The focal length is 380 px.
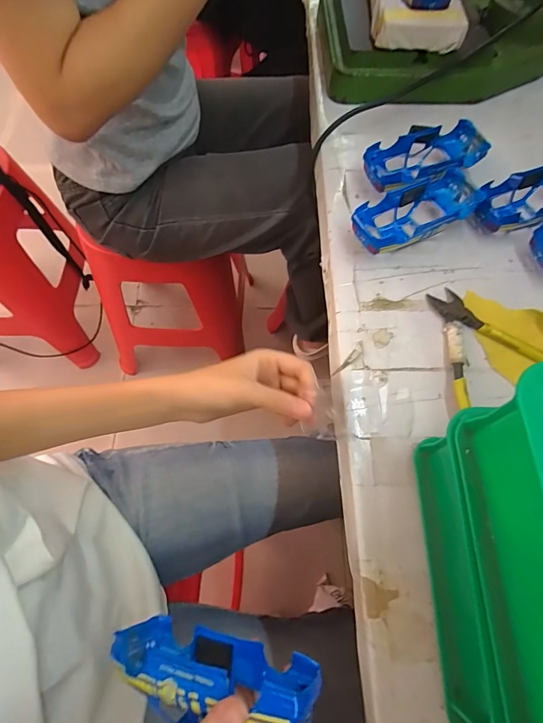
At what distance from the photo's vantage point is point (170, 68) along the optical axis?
0.515 meters

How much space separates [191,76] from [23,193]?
0.473m

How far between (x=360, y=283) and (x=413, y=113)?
28.6 centimetres

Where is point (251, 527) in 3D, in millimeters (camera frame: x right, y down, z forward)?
(-26, 211, 485)

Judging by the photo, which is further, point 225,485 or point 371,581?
point 225,485

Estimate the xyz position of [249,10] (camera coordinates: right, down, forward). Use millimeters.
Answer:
(-59, -922, 1004)

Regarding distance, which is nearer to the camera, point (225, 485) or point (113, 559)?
point (113, 559)

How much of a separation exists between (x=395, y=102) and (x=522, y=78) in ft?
0.641

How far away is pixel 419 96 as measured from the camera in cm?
48.0

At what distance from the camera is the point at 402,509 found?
0.294 metres

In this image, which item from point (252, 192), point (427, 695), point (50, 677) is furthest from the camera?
point (252, 192)

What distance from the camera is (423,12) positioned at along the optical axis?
1.449ft

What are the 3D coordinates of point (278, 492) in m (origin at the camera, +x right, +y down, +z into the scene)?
(0.009, 0.168, 0.488)

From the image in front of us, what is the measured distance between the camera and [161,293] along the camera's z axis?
4.021 ft

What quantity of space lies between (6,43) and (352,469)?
473 mm

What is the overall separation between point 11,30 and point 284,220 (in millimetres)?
372

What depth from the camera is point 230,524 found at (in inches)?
18.54

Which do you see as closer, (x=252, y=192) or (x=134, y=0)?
(x=134, y=0)

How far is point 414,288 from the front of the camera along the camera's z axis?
37.7 cm

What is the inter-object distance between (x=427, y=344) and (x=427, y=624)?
0.219 metres

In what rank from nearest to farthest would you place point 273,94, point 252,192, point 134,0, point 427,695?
point 427,695 → point 134,0 → point 252,192 → point 273,94

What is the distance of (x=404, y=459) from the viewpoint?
30.9 centimetres

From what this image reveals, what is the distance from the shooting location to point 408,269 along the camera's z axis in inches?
15.25
